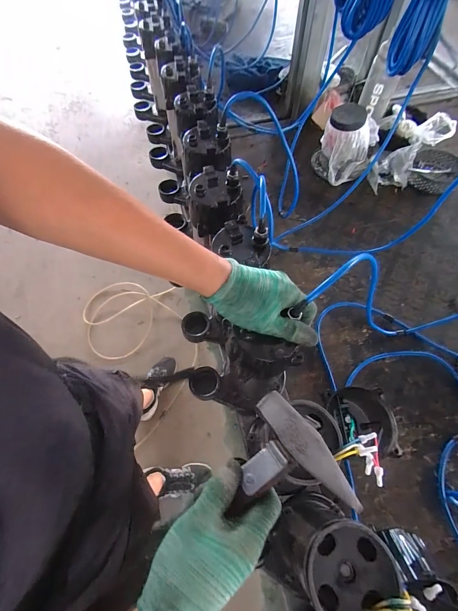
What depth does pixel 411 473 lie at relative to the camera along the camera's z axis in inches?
19.24

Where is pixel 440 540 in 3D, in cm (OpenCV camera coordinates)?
(32.2, 35.8, 44.6)

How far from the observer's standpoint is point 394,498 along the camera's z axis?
472 mm

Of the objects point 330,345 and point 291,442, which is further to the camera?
point 330,345

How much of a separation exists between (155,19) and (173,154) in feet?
1.105

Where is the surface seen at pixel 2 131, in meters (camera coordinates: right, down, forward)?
(-0.187, -0.143, 0.241)

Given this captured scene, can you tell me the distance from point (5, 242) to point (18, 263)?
0.650 feet

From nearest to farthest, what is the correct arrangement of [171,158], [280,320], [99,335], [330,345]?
[280,320], [330,345], [171,158], [99,335]

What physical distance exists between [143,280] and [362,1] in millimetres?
1379

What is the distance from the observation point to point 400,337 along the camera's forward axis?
591 mm

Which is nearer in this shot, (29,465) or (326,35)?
(29,465)

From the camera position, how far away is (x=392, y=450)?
1.262 ft

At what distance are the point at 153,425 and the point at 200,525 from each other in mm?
1150

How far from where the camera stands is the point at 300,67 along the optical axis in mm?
885

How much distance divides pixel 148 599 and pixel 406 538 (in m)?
0.303

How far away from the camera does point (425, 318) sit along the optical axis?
2.053 ft

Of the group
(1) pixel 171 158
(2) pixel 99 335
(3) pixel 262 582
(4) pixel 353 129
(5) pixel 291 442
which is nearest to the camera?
(5) pixel 291 442

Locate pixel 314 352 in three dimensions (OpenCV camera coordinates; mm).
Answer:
(171, 94, 581)

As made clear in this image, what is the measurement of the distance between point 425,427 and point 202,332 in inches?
17.16

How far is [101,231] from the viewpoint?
0.889 feet

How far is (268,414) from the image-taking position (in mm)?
319

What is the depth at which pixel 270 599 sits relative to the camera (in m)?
1.018

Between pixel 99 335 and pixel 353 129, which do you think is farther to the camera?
pixel 99 335
